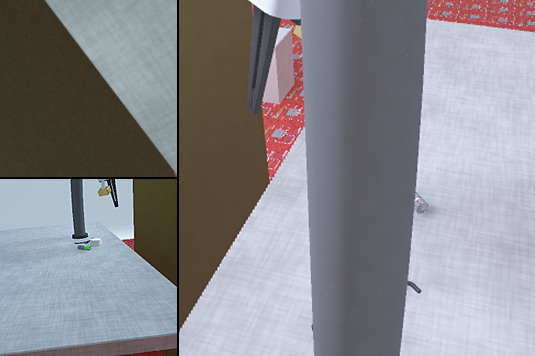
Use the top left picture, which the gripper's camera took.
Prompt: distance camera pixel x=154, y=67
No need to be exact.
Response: Measured from the camera, pixel x=154, y=67 is 229mm away.

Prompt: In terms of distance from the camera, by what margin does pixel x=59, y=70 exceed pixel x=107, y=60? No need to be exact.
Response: Subtracting the depth of pixel x=107, y=60 from that of pixel x=59, y=70 gives 650mm.

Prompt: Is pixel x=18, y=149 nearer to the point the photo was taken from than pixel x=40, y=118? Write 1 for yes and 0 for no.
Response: 1

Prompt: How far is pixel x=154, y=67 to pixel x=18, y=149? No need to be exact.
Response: Between pixel x=154, y=67 and pixel x=18, y=149, the distance is 414mm.

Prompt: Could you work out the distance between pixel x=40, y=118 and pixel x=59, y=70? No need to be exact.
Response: The direct distance between pixel x=40, y=118 and pixel x=59, y=70 works out to 263mm.

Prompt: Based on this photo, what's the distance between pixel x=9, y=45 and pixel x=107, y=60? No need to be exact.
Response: The segment joining pixel x=9, y=45 and pixel x=107, y=60 has a length of 547mm.

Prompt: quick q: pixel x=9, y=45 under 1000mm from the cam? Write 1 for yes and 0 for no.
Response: 1

